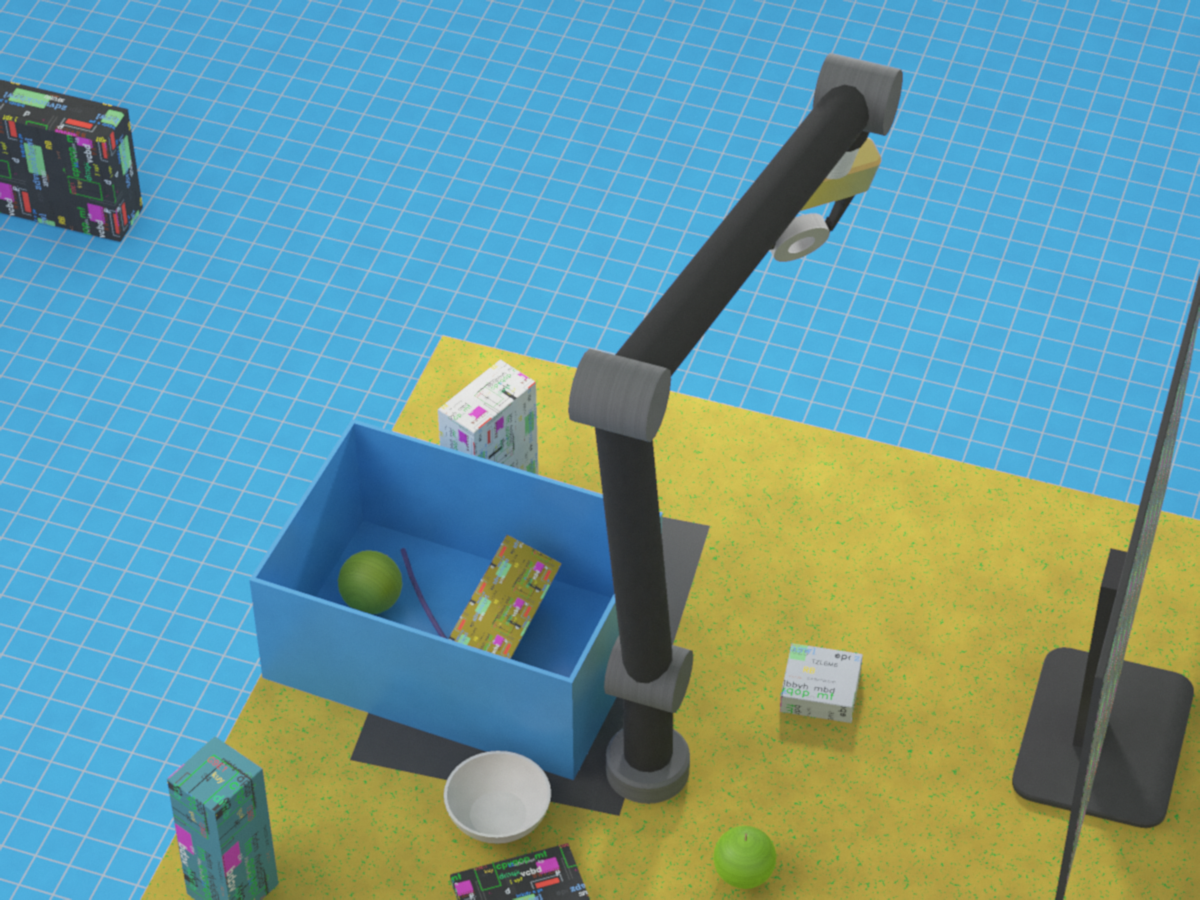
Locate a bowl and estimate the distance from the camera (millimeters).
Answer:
(497, 796), 3376 millimeters

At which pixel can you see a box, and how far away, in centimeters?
(821, 683), 345.0 centimeters

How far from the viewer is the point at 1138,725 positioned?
135.10 inches

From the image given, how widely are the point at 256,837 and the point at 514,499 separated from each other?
0.53 m

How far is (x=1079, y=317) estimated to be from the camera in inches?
197.61

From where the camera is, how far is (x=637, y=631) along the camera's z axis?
315.2 cm

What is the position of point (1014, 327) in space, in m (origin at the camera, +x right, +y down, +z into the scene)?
(0.669, -0.198, 5.004)

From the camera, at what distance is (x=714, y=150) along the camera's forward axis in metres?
5.30

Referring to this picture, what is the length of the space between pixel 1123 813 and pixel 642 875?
0.53 metres

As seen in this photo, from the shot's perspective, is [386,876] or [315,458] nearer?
[386,876]

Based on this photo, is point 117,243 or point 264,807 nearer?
point 264,807

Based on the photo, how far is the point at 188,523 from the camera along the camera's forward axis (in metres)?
4.72

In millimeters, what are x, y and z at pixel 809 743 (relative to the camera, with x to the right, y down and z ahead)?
(232, 324, 3429)

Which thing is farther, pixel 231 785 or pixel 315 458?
pixel 315 458

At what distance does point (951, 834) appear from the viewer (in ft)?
10.97

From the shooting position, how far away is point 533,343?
4984mm

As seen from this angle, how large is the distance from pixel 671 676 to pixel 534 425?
1.646 feet

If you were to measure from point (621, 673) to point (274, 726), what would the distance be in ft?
1.44

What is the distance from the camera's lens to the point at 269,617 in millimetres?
3405
